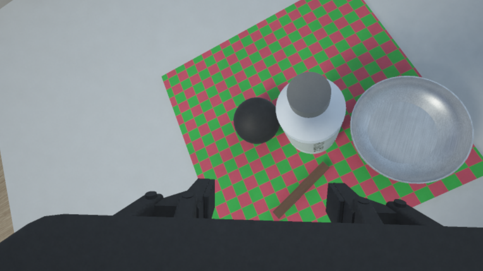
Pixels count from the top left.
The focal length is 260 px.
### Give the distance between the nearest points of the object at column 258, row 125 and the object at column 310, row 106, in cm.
0.4 cm

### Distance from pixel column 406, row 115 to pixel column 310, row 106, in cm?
14.8 cm

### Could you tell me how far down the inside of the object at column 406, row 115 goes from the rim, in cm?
2.2 cm

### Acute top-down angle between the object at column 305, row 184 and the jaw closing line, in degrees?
45°

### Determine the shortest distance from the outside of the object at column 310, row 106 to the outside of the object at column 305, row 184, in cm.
1.0 cm

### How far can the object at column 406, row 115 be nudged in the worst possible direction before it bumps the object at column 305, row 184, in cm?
3.2 cm

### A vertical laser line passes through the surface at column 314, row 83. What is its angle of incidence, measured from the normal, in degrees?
0°

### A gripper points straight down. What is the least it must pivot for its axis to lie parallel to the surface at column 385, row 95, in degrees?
58°

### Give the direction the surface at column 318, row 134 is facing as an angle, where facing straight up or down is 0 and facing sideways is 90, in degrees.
57°

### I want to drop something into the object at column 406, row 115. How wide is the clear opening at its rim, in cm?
10.0 cm

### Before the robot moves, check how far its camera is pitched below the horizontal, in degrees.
71°

